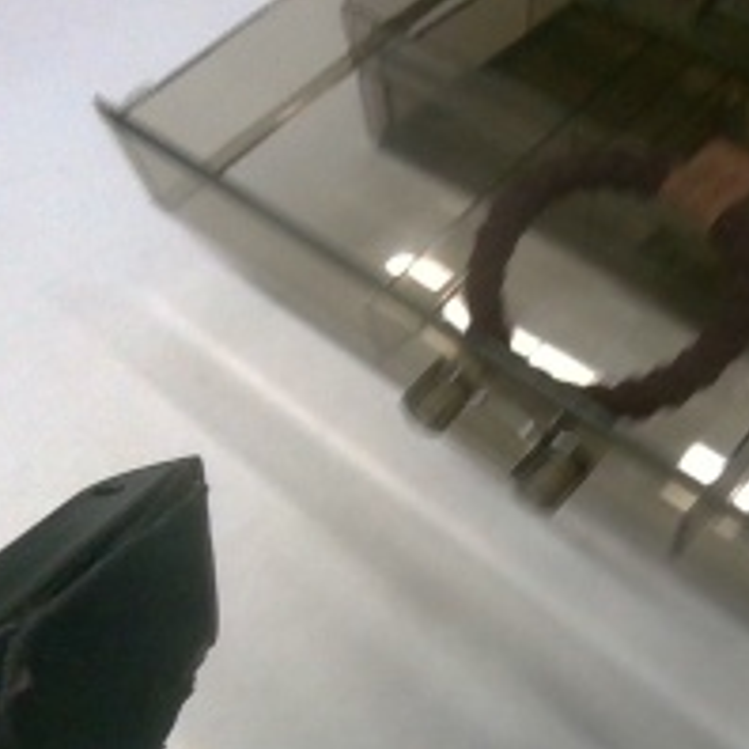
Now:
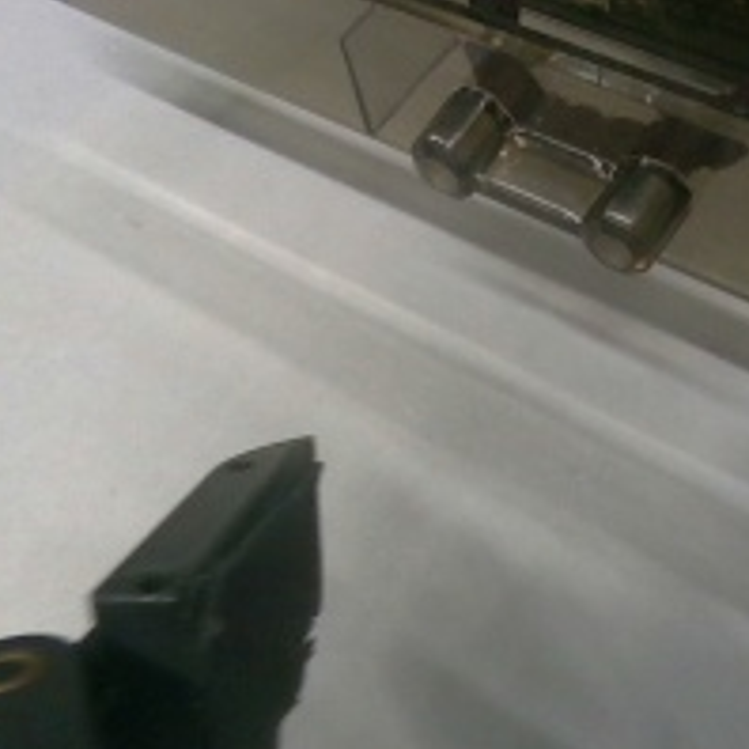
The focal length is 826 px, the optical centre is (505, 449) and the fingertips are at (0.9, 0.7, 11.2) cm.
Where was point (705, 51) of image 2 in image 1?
[669, 288]
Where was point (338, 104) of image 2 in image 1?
[359, 336]
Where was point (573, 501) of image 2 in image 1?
[502, 655]
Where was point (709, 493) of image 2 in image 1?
[620, 668]
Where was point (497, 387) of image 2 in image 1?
[459, 552]
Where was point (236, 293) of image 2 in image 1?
[272, 447]
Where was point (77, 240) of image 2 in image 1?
[154, 385]
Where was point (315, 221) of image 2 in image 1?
[343, 397]
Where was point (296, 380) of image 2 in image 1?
[307, 527]
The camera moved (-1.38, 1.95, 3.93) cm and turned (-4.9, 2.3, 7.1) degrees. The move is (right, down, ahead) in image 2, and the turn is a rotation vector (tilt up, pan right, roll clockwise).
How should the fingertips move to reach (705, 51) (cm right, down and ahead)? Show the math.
Same point in image 1: (669, 288)
Lens distortion: small
Without the rotation = (669, 288) rotated by (4.9, -2.3, -7.1) degrees = (612, 197)
Shift in y = 197 − 51 = 146 px
Pixels from centre = 197 − 449 = -252 px
Depth = (focal length × move down − pixels from centre × move ahead) ÷ shift = (826 × 1.95 − (-252) × 3.93) ÷ 146 = (1610.7 − (-990.36)) ÷ 146 = 2601.06 ÷ 146 = 17.8 cm
Right of the camera = (x − centre x) × depth ÷ focal length = (705 − 505) × 17.8 ÷ 826 = 4.3 cm
Down from the camera = (y − centre y) × depth ÷ focal length = (51 − 449) × 17.8 ÷ 826 = -8.6 cm
Offset = (right, down, depth) − fingertips = (4.3, -8.6, 17.8) − (0.9, 0.7, 11.2) = (3.4, -9.3, 6.6) cm
Would the fingertips close on that exact spot? no
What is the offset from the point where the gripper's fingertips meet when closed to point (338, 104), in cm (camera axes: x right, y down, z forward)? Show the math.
Same point in image 1: (359, 336)
Lens distortion: small
Without the rotation = (359, 336) rotated by (4.9, -2.3, -7.1) degrees = (305, 284)
Shift in y = 284 − 104 = 180 px
Pixels from centre = 284 − 449 = -165 px
Depth = (focal length × move down − pixels from centre × move ahead) ÷ shift = (826 × 1.95 − (-165) × 3.93) ÷ 180 = (1610.7 − (-648.45)) ÷ 180 = 2259.15 ÷ 180 = 12.6 cm
Right of the camera = (x − centre x) × depth ÷ focal length = (338 − 505) × 12.6 ÷ 826 = -2.5 cm
Down from the camera = (y − centre y) × depth ÷ focal length = (104 − 449) × 12.6 ÷ 826 = -5.3 cm
Offset = (right, down, depth) − fingertips = (-2.5, -5.3, 12.6) − (0.9, 0.7, 11.2) = (-3.4, -6.0, 1.4) cm
Would the fingertips close on that exact spot? no
